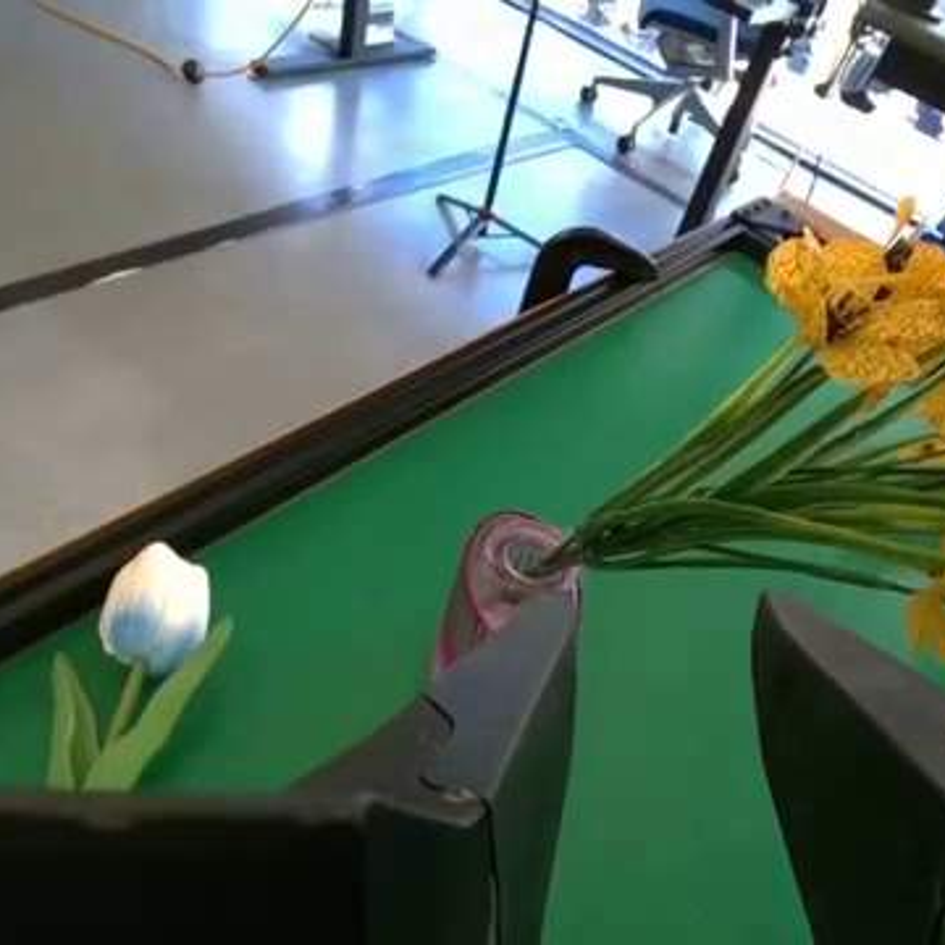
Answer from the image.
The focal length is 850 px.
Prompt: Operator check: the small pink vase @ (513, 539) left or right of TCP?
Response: left

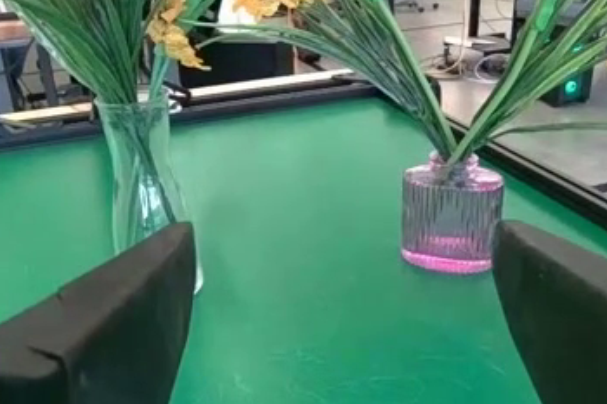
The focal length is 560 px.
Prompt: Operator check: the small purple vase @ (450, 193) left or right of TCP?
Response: right

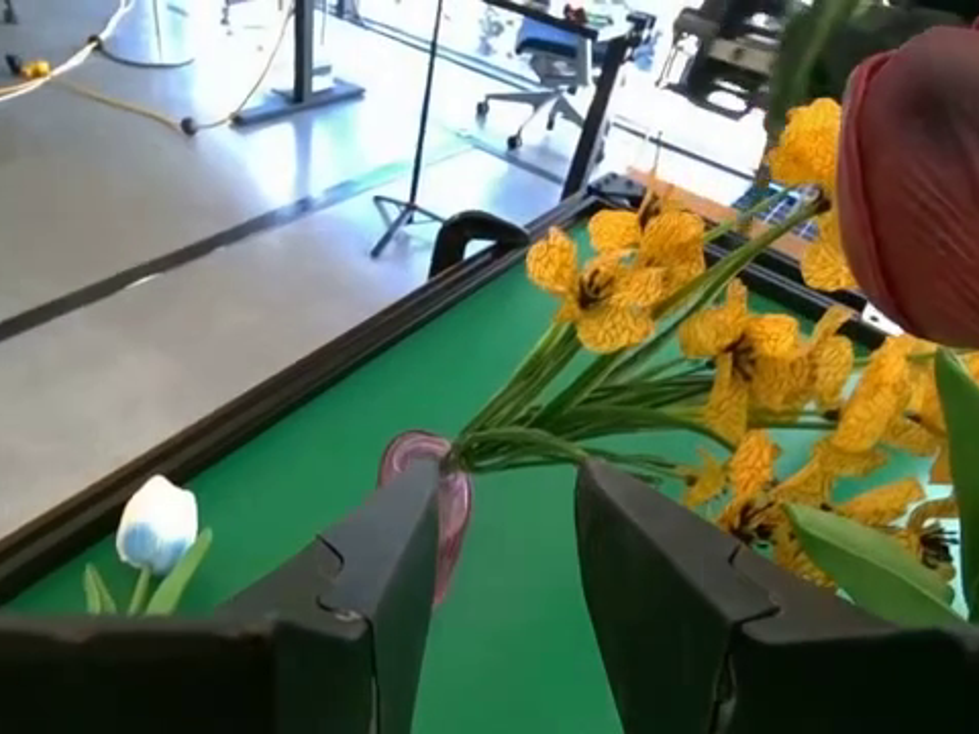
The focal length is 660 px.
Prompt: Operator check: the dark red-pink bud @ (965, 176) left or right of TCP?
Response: right

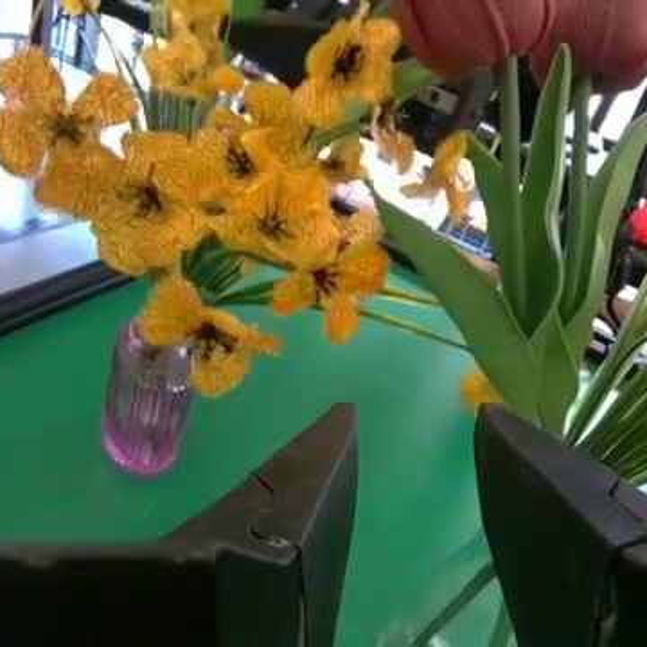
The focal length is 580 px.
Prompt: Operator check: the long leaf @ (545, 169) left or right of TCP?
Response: right

